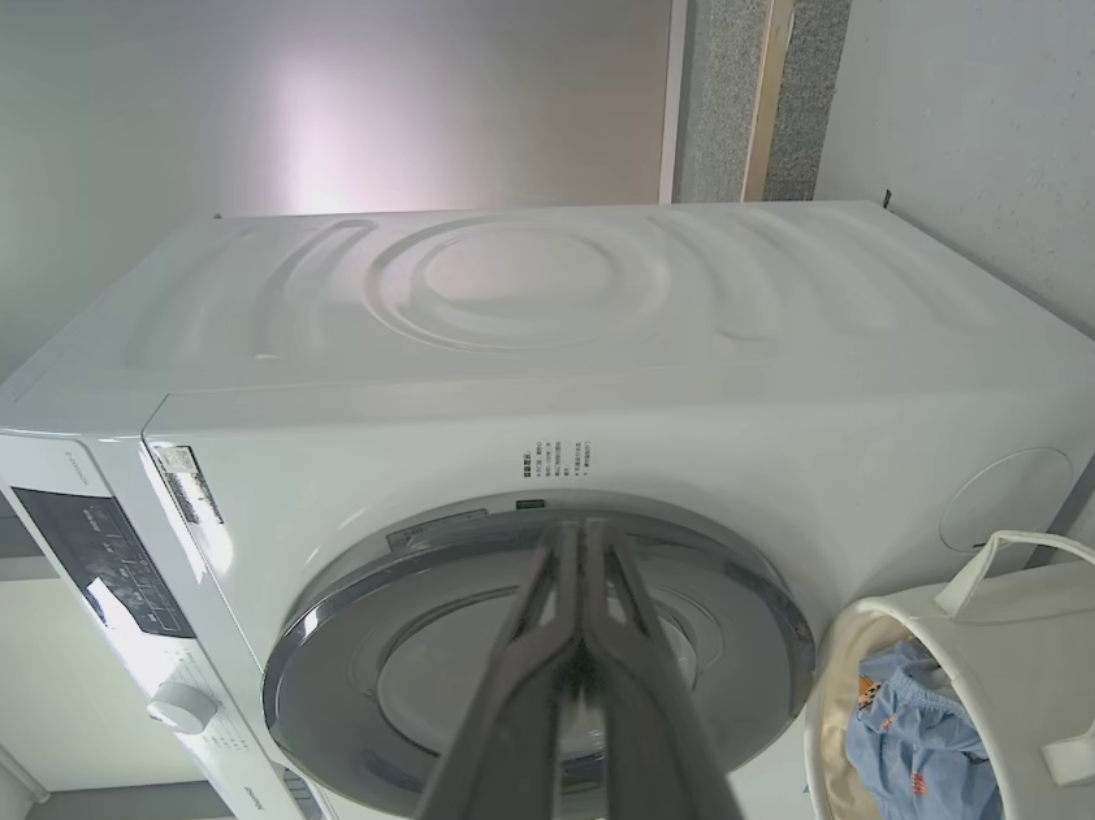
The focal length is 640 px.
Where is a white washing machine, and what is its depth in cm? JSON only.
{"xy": [290, 447], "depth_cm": 41.5}
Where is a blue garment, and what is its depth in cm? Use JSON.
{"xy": [920, 759], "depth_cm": 48.9}
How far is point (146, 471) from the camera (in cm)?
41.9
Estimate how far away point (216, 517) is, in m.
0.445
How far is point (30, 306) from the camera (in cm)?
122.1
